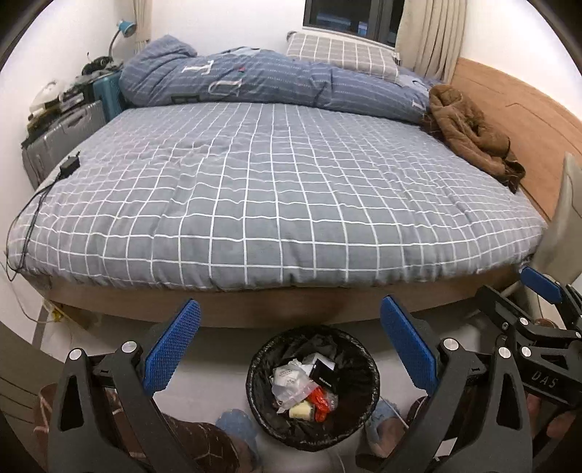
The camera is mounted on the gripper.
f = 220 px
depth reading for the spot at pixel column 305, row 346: 19.7 inches.
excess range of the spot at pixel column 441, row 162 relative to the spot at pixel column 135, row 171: 8.7 inches.
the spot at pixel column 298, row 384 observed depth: 18.6 inches.
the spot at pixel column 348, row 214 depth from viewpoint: 13.4 inches.
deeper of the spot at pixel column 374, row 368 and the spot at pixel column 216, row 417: The spot at pixel column 216, row 417.
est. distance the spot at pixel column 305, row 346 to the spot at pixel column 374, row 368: 7.0 inches.
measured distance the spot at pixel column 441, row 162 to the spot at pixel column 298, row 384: 31.8 inches.
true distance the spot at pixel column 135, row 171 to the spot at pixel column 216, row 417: 27.6 inches.
